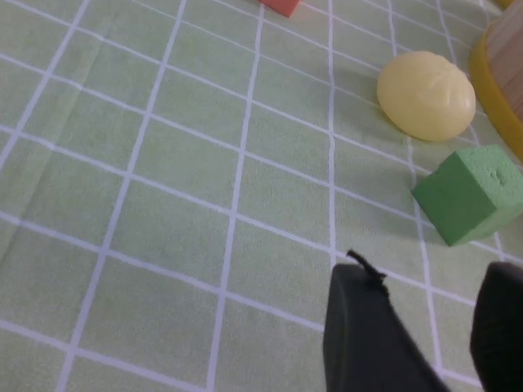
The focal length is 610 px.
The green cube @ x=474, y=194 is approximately 4.8 centimetres in width.
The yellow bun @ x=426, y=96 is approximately 5.5 centimetres in width.
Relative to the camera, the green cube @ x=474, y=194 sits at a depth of 28.4 centimetres.
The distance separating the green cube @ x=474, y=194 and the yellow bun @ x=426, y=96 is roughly 6.8 centimetres.
